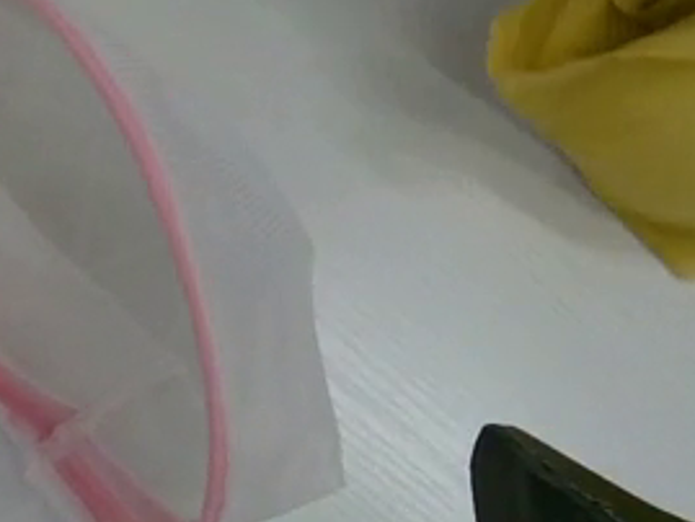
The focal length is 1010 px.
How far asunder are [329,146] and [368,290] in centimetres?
6.3

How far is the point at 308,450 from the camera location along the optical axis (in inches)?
12.35

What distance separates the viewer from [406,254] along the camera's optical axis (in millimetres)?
424

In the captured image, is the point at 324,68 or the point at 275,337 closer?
the point at 275,337

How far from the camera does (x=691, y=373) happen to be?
0.455 metres

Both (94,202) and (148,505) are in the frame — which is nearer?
(148,505)

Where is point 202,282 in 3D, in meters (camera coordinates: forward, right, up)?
(0.263, -0.038, -0.006)

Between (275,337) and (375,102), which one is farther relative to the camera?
(375,102)

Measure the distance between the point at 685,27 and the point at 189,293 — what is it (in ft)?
0.704

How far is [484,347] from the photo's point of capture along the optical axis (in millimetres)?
424

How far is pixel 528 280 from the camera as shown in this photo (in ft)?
1.447

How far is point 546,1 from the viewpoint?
0.406 m

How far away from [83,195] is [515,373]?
19.1 cm

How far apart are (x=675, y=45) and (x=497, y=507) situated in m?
0.272

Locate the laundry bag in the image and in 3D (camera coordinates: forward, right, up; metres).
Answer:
[27, 301], at (0.329, -0.108, -0.013)

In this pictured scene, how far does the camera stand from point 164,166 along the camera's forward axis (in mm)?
257

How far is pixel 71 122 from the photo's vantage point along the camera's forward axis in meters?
0.329

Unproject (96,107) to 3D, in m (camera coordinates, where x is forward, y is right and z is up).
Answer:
(0.319, -0.080, 0.049)
